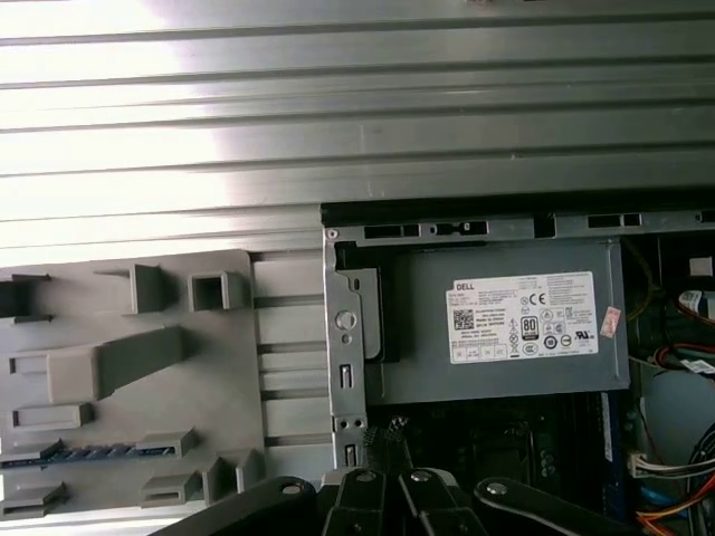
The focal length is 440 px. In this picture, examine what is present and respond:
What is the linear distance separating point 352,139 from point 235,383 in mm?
232

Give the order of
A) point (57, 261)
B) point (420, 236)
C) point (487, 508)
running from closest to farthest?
1. point (487, 508)
2. point (420, 236)
3. point (57, 261)

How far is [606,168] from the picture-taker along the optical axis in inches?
15.30

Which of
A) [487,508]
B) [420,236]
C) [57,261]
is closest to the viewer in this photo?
[487,508]

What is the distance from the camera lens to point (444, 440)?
1.187 ft

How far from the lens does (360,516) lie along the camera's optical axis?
8.9 cm

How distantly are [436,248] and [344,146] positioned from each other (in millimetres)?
195

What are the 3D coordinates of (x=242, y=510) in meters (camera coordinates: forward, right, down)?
(0.092, -0.024, 0.049)

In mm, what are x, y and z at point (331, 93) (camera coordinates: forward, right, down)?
(387, -22, -159)

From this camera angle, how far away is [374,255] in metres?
0.217

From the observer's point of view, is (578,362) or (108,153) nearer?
(578,362)

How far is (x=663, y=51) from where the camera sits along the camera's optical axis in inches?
15.49

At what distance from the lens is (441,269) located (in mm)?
226

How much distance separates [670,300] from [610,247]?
14.9cm

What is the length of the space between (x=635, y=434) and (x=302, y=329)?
0.295 m

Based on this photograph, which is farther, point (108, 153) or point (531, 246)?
point (108, 153)

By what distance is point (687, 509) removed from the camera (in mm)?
325

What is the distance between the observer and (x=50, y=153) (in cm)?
38.1

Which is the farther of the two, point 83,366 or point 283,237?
point 283,237

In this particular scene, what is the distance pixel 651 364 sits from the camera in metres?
0.358

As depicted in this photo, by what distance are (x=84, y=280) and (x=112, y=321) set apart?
0.042m

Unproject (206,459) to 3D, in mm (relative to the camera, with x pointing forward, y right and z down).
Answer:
(369, -126, 156)

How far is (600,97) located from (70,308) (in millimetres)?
495
